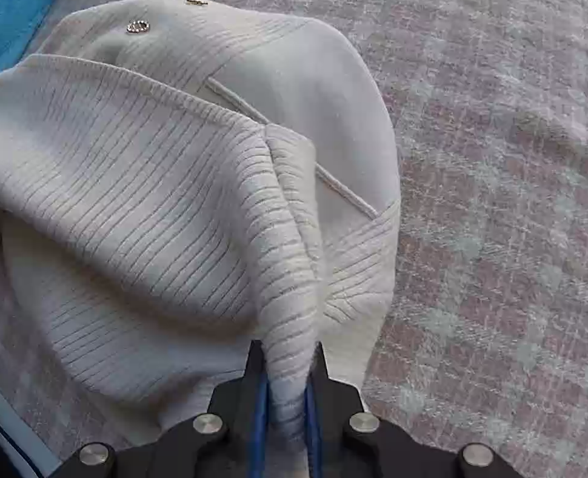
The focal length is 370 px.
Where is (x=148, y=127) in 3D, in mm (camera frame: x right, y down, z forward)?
(-56, -43, 131)

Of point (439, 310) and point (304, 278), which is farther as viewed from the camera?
point (439, 310)

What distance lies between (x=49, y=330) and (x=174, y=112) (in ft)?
0.348

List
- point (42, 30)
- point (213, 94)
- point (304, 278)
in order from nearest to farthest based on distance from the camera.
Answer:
point (304, 278), point (213, 94), point (42, 30)

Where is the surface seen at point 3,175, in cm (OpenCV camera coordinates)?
(-12.2, -2.8, 12.0)

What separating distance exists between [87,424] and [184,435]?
0.513ft

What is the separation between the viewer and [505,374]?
0.137 metres

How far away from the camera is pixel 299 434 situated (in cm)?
10.0

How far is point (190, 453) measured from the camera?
6.5cm

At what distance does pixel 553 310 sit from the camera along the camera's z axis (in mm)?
138

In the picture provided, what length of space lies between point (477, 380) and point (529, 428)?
0.038 m

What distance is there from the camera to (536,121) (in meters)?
0.159

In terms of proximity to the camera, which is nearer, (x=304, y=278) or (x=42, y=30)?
(x=304, y=278)

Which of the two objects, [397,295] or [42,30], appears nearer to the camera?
[397,295]

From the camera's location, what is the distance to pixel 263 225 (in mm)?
113

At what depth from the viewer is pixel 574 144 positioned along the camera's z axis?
0.151 m

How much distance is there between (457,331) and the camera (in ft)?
0.482

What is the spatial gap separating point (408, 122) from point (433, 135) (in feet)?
0.047

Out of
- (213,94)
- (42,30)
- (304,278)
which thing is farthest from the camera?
(42,30)

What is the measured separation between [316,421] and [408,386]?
83mm

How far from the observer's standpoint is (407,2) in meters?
0.193

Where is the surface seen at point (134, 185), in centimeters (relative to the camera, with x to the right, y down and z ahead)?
(-5.9, -2.0, 12.7)

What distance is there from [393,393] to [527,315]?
7.0cm
